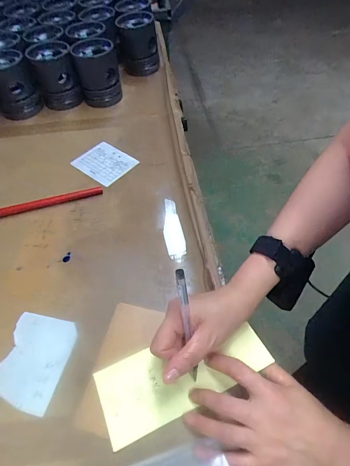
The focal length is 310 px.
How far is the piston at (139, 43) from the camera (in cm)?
80.4
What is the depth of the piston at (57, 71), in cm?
71.7
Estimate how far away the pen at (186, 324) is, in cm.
31.6
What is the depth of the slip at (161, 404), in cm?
34.9
